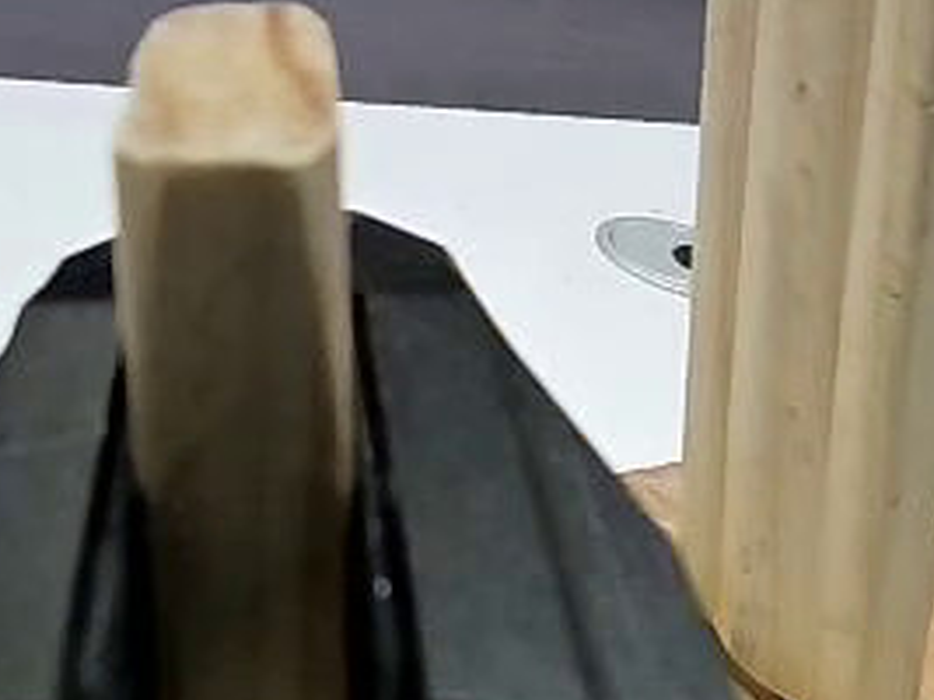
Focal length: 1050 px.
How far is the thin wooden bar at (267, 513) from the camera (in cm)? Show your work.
Real size ≈ 1.3 cm
Edge pixels: (149, 519), (352, 509)
Size in pixels = √((352 - 149)² + (519 - 509)²) = 203 px
Depth = focal length · real size / size in pixels = 1050 · 1.3 / 203 = 6.7 cm
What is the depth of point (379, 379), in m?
0.07
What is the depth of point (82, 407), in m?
0.07
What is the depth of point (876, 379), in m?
0.14
